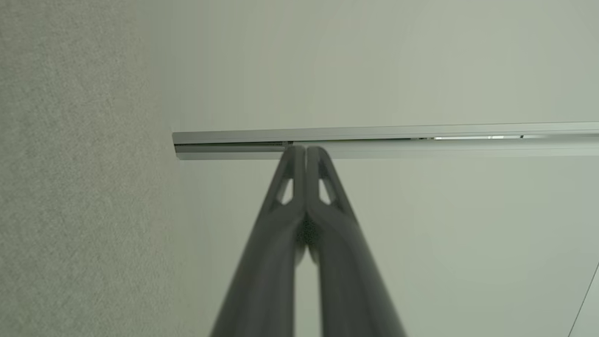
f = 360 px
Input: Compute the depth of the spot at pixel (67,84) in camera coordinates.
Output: It's about 9.0 in away.
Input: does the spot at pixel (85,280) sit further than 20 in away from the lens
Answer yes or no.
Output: No.
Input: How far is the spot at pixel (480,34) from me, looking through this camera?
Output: The camera is 24.7 in from the spot at pixel (480,34).
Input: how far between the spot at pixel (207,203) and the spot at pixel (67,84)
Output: That's roughly 24.5 in.
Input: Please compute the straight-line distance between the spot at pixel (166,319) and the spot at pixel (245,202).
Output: Around 17.8 in.
